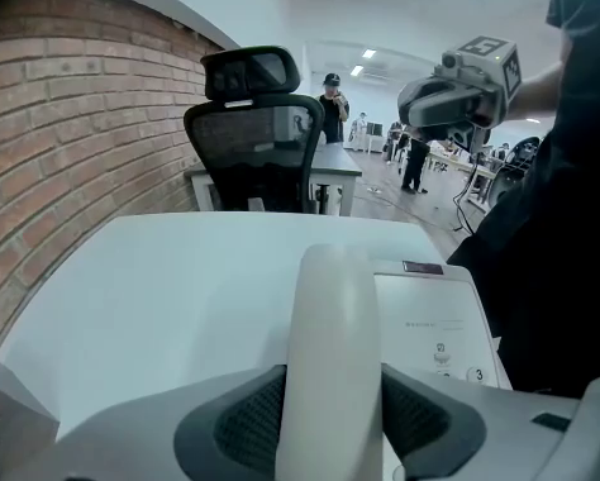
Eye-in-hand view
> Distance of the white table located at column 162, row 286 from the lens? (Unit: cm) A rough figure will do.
24 centimetres.
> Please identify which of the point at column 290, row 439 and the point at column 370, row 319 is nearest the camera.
The point at column 290, row 439.
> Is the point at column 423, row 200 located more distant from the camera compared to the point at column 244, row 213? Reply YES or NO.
YES.
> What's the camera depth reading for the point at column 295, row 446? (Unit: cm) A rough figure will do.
6 centimetres.
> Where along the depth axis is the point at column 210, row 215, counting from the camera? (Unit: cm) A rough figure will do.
42 centimetres.
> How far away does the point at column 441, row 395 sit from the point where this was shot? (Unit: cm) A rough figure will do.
5 centimetres.
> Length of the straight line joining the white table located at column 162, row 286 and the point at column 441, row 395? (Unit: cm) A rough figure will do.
32 centimetres.
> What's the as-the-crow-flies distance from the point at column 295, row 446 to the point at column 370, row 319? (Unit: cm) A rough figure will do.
8 centimetres.
